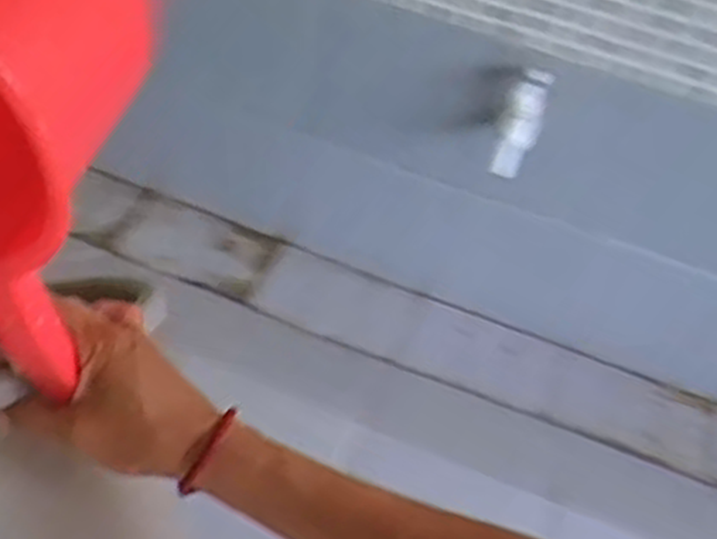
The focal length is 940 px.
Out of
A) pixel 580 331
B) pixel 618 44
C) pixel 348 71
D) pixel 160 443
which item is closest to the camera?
pixel 160 443

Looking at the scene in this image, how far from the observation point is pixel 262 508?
0.467 m

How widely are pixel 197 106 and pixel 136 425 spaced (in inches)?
31.48

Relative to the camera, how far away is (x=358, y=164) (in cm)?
118.5

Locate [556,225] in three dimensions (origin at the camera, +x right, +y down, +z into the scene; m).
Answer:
(0.237, -0.053, 1.141)

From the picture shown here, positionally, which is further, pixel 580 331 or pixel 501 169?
pixel 580 331

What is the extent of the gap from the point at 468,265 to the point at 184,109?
0.419 metres

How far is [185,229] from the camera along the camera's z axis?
130.4cm

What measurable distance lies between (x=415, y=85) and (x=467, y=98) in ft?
0.204

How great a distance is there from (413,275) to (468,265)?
0.078m

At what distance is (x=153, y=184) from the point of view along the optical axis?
51.83 inches

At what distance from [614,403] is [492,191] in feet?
1.135

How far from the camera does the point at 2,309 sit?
0.435 metres

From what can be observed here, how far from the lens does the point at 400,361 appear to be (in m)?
1.198

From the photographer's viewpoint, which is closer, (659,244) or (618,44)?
(618,44)

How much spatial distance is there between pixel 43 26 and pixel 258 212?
0.904m

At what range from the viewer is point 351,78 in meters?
1.113

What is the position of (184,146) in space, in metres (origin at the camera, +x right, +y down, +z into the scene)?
(-0.232, -0.164, 1.242)

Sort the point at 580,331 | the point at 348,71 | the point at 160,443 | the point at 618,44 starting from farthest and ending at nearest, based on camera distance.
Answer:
the point at 580,331
the point at 348,71
the point at 618,44
the point at 160,443

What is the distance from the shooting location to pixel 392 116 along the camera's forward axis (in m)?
1.130

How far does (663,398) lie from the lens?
1233mm

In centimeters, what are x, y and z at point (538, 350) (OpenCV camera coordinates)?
(23.7, 10.7, 125.9)

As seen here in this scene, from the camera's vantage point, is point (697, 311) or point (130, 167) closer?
point (697, 311)
